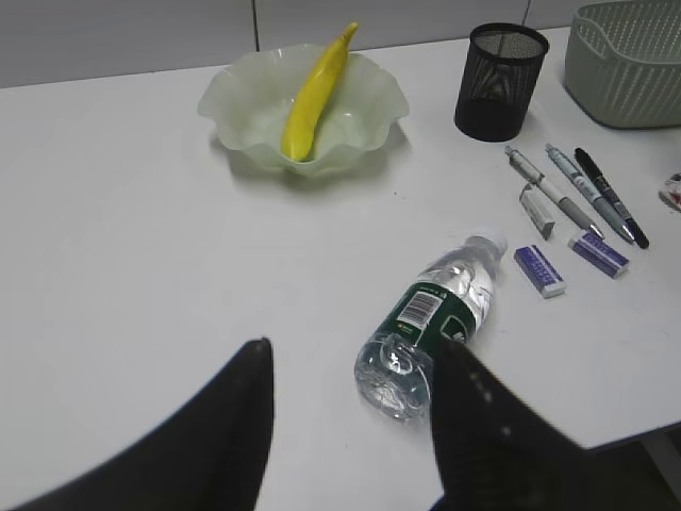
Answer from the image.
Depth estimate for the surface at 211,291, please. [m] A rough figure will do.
about 0.44 m
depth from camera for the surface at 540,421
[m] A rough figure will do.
about 0.08 m
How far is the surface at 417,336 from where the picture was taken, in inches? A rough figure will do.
about 13 in
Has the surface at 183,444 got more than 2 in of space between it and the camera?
yes
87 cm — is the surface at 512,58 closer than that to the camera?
yes
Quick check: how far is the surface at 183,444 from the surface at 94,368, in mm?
about 358 mm
